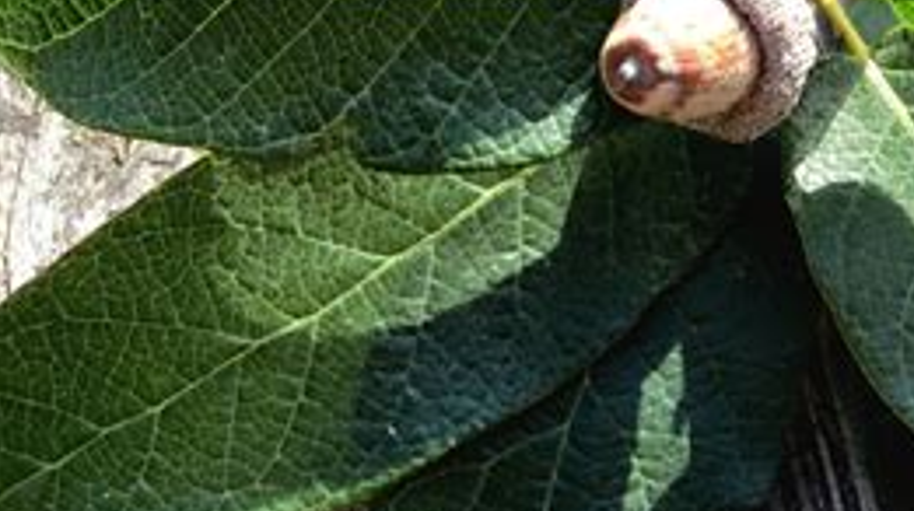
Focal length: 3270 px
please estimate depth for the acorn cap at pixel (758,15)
28.8 cm
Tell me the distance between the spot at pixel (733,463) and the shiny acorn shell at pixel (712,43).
4.2 cm
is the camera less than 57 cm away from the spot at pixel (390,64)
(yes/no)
yes
